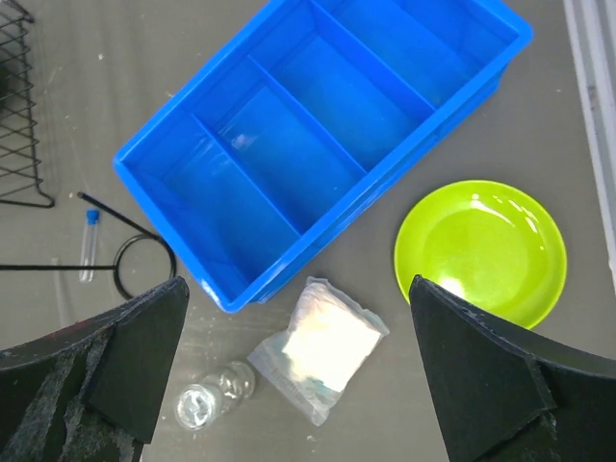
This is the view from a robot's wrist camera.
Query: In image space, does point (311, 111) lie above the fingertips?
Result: yep
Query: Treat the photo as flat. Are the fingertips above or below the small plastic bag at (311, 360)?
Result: above
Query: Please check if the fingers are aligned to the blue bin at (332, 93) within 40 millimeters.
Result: nope
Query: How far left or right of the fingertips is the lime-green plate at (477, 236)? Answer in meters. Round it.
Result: 0.17 meters to the right
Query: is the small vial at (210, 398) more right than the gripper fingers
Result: nope
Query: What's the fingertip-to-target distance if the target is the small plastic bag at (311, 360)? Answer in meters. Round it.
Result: about 0.24 meters
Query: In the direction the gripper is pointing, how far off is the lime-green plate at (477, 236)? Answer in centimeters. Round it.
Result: about 15 centimeters
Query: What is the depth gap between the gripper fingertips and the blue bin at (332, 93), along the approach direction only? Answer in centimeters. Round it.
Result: about 30 centimeters
